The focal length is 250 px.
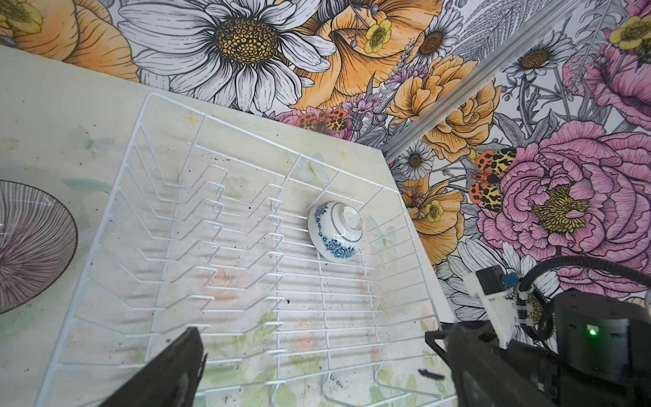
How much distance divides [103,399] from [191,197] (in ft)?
0.747

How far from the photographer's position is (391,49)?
535 mm

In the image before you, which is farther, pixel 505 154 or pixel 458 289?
pixel 458 289

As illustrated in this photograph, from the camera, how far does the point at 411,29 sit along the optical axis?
1.671 feet

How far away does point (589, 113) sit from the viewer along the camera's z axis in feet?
1.725

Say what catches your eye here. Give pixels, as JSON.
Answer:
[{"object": "ribbed dish", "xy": [17, 248]}]

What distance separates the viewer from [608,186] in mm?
505

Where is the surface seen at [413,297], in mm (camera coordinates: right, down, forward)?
(203, 204, 585)

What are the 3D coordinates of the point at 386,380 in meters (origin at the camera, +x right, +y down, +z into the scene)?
(0.105, 0.286, 0.436)

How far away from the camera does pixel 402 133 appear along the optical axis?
81.8 centimetres

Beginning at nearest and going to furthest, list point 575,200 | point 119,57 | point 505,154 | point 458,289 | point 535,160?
point 119,57 < point 575,200 < point 535,160 < point 505,154 < point 458,289

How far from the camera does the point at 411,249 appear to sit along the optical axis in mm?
669

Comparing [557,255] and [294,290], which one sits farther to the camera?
[557,255]

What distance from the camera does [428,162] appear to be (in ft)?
2.599

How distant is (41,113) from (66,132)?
1.33 inches

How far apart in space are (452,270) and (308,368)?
0.539m

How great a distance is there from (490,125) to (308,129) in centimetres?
48.6

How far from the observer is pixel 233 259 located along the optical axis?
1.223ft
